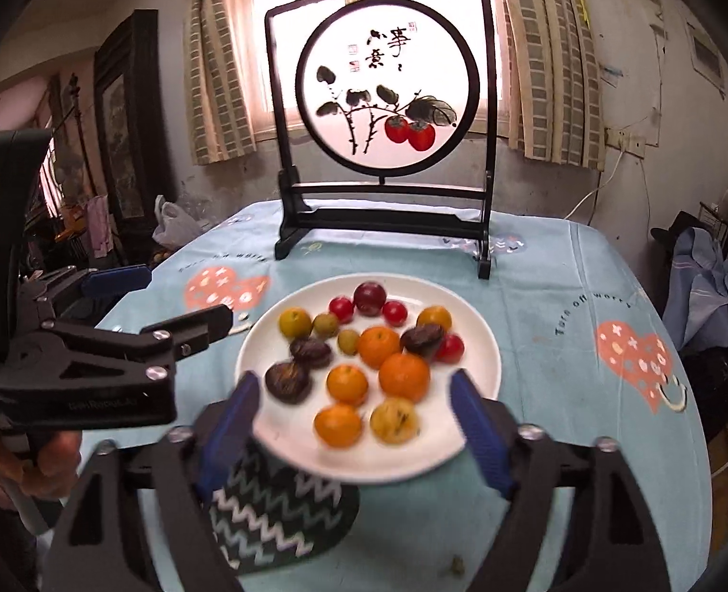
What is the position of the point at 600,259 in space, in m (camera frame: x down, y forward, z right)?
(-0.066, 0.401, 0.429)

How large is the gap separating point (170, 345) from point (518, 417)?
0.27 m

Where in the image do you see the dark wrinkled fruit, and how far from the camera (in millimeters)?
[422,339], 266 millimeters

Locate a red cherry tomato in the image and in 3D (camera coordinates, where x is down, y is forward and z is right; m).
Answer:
(452,347), at (0.049, 0.273, 0.085)

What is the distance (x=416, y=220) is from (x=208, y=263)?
14.75 inches

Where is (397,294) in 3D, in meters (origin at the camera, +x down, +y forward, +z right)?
(-0.002, 0.366, 0.042)

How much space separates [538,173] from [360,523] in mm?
1105

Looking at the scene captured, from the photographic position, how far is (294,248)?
1.695 ft

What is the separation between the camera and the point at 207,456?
6.1cm

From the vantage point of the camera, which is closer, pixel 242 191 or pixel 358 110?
pixel 358 110

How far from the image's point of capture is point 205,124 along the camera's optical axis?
2.853 ft

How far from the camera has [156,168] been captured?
3.855 feet

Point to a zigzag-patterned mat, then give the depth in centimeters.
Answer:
[275,520], 17.5 centimeters

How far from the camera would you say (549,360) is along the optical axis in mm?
265

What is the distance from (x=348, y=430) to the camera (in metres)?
0.21

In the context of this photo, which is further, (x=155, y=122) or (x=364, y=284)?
(x=155, y=122)

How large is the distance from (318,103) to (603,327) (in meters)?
0.54

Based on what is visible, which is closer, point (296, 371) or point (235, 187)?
point (296, 371)

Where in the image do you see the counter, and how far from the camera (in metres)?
(576,319), 0.303 metres

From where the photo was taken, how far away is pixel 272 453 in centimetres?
22.2

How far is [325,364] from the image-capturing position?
0.977 ft
